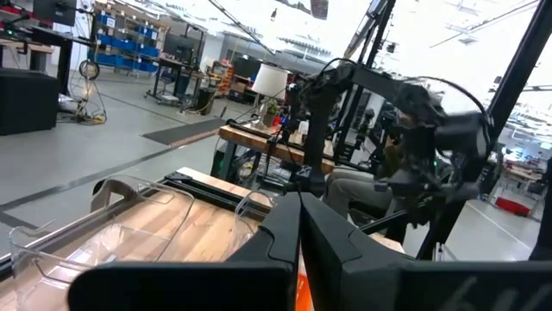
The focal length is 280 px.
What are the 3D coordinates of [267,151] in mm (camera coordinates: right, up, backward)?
(-64, 39, -1798)

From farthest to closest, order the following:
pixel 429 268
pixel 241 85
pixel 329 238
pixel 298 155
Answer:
1. pixel 241 85
2. pixel 298 155
3. pixel 329 238
4. pixel 429 268

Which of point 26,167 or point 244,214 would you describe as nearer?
point 244,214

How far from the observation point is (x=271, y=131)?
2049mm

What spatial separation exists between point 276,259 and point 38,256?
0.54 m

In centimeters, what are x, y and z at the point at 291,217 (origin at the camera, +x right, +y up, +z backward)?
(0.4, -1.7, -8.0)

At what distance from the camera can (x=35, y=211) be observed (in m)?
1.86

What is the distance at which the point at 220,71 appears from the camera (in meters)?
5.70

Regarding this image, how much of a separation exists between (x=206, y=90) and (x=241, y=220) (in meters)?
5.47

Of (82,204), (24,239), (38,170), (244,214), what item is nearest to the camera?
(24,239)

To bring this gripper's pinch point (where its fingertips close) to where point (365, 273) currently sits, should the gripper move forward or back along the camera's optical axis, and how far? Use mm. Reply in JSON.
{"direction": "back", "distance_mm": 60}

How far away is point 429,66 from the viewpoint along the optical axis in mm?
4649

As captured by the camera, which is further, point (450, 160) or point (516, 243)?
point (516, 243)

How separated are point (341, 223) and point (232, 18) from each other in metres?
5.83

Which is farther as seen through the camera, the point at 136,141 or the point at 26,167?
the point at 136,141

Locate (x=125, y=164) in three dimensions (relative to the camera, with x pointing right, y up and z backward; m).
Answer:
(-1.607, -0.072, -2.930)

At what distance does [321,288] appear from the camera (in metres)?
0.07

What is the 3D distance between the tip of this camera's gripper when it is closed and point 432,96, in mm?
592

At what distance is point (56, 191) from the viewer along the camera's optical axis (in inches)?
84.41

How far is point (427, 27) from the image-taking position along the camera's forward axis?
4.52 meters

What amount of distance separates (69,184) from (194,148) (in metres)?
1.84

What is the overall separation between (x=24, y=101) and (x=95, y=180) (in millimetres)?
1264

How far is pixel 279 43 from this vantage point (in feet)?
17.32

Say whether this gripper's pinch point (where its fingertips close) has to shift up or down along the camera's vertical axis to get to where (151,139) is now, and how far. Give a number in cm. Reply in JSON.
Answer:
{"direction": "up", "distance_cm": 27.2}

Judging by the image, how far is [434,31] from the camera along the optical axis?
449.9cm

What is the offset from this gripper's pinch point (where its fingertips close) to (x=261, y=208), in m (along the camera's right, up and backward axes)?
(-0.057, -0.130, -0.709)

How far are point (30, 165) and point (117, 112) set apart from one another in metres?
2.38
